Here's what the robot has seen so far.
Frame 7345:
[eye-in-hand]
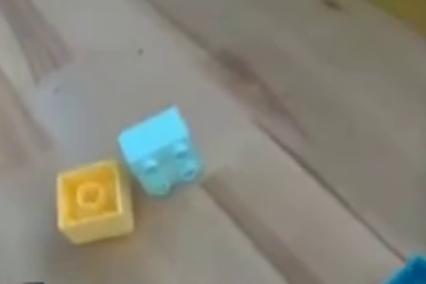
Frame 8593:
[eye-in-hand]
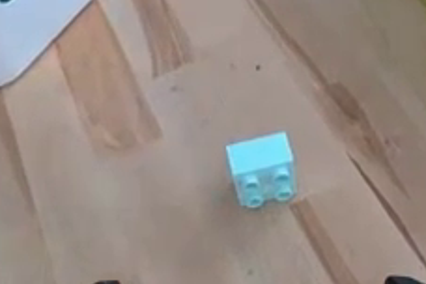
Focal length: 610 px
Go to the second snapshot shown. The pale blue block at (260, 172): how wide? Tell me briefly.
Looks like 32 mm.

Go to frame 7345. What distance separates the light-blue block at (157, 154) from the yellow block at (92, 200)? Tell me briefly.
roughly 41 mm

